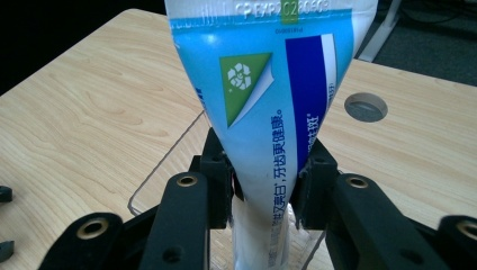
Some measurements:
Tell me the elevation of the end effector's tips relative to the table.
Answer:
approximately 15.2 centimeters
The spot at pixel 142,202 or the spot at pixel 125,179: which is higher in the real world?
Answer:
the spot at pixel 142,202
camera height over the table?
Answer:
approximately 24.7 centimeters
